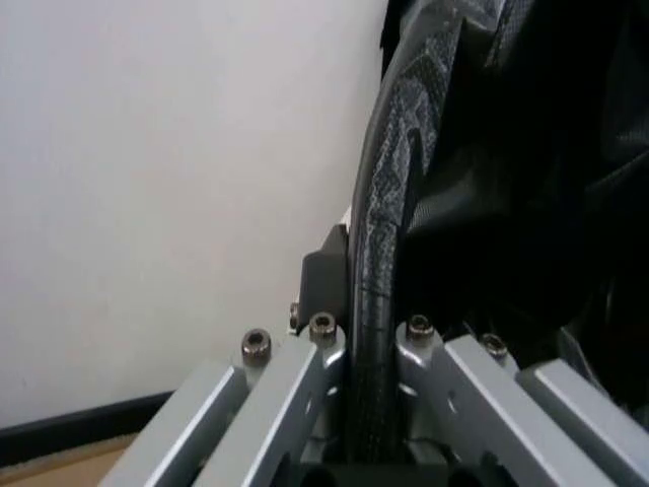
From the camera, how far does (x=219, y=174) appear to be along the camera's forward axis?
39.5cm

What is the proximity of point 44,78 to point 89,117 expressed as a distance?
4.2 centimetres

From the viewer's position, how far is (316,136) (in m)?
0.407

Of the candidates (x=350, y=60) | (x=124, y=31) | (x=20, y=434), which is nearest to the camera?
(x=124, y=31)

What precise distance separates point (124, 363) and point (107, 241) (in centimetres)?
15.4

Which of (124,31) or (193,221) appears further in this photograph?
(193,221)

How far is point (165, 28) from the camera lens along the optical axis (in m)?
0.322

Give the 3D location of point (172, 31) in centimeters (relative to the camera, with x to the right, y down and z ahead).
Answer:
(-14.8, -16.2, 32.5)

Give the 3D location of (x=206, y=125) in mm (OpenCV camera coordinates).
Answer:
(-129, -103, 368)

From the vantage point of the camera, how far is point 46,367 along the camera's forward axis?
0.440m

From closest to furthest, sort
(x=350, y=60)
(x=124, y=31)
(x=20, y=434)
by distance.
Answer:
(x=124, y=31)
(x=350, y=60)
(x=20, y=434)

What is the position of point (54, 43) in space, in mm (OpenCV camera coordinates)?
(-251, -144, 305)

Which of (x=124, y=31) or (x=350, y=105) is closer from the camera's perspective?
(x=124, y=31)

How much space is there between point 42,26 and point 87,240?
17.2cm

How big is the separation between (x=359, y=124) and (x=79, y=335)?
1.390ft

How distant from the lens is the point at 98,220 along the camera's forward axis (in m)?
0.380

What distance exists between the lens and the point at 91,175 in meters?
0.359

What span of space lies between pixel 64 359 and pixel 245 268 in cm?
26.2

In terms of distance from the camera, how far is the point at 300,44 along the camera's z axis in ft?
1.178

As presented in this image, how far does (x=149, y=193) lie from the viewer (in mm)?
383

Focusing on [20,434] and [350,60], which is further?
[20,434]

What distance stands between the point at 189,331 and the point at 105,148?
0.708 ft

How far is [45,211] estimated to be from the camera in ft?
1.186
